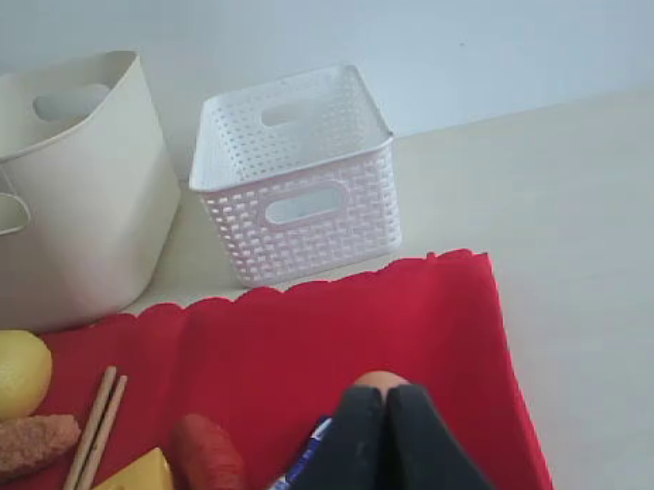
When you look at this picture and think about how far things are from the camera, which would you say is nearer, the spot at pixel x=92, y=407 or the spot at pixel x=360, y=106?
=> spot at pixel x=92, y=407
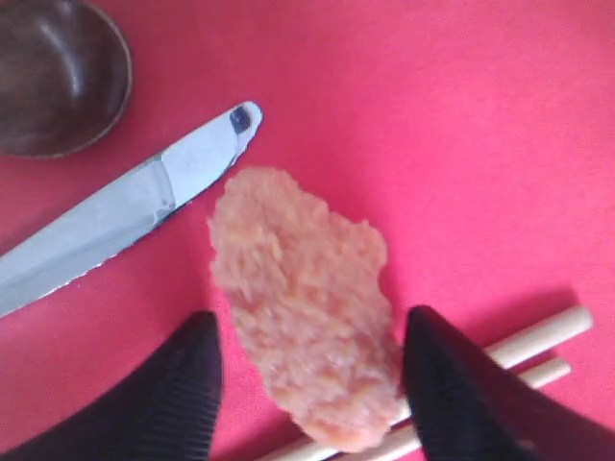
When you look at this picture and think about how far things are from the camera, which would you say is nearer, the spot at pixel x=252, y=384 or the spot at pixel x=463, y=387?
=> spot at pixel x=463, y=387
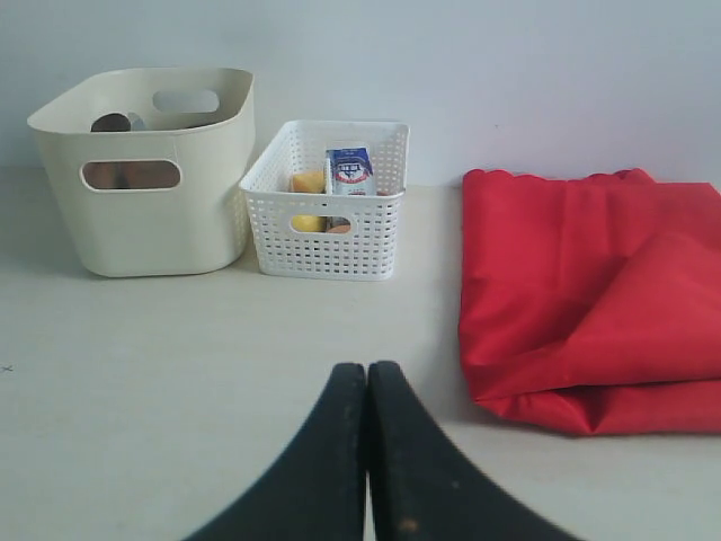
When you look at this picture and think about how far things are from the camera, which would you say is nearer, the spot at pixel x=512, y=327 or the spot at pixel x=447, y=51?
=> spot at pixel x=512, y=327
